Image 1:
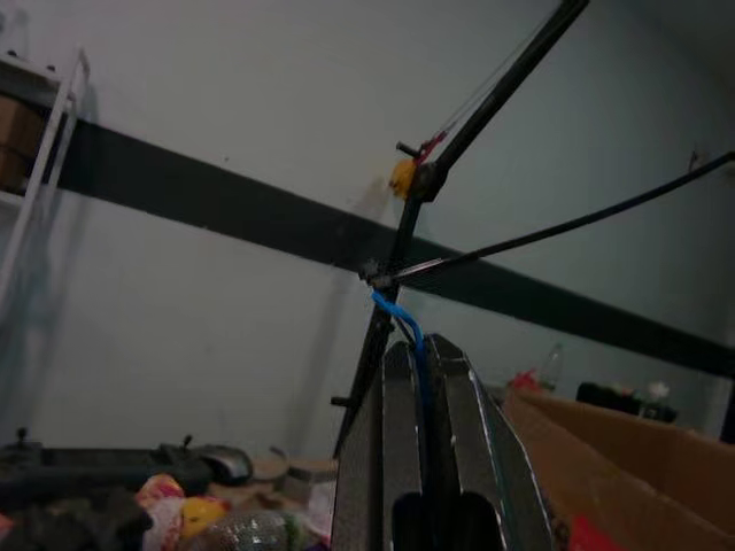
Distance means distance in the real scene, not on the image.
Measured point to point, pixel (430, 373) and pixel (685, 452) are 761 millimeters apart.
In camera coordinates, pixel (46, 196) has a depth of 1133 millimeters.
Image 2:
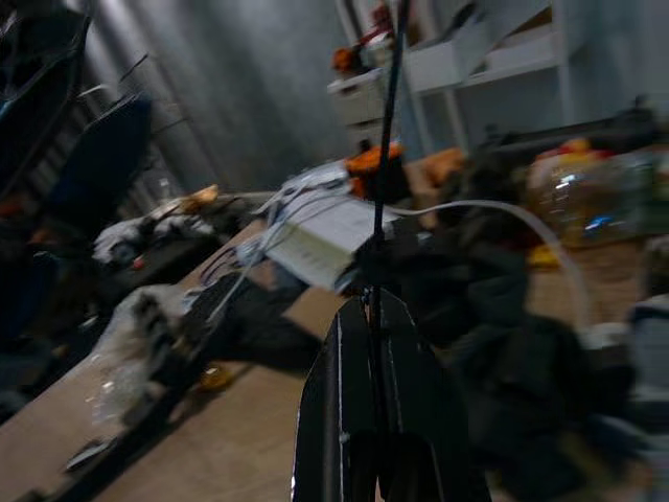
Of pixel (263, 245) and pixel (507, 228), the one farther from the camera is pixel (263, 245).
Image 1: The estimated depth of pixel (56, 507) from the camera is 337 millimeters.
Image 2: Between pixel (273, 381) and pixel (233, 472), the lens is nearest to pixel (233, 472).
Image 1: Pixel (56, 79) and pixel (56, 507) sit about 1144 millimeters from each other.
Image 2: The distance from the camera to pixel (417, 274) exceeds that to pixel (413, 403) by 226 millimeters.
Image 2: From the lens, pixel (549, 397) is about 192 millimeters away.
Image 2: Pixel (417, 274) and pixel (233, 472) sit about 204 millimeters from each other.
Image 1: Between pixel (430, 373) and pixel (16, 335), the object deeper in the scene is pixel (16, 335).
